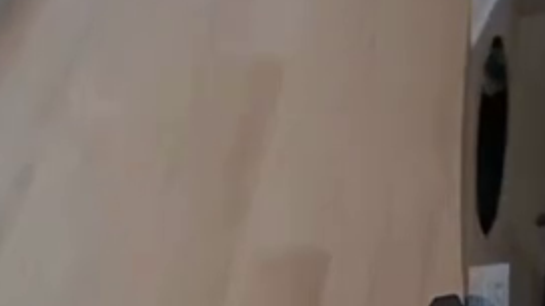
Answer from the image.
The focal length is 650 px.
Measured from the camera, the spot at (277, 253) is 277 millimetres away.
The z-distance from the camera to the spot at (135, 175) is 335 millimetres.
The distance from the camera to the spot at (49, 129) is 379 millimetres.
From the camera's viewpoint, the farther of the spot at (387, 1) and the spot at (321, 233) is the spot at (387, 1).
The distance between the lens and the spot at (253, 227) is 290 millimetres.
